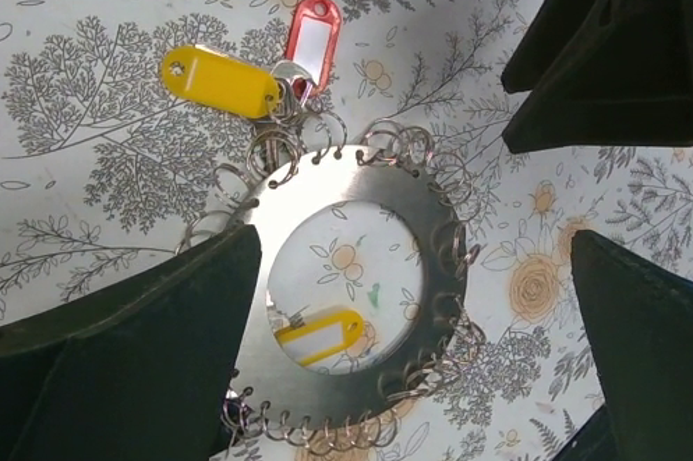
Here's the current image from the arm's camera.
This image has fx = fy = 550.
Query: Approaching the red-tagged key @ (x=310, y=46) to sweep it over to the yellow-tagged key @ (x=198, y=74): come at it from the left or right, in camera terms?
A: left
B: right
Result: B
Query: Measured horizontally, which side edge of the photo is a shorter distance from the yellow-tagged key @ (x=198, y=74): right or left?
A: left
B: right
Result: A
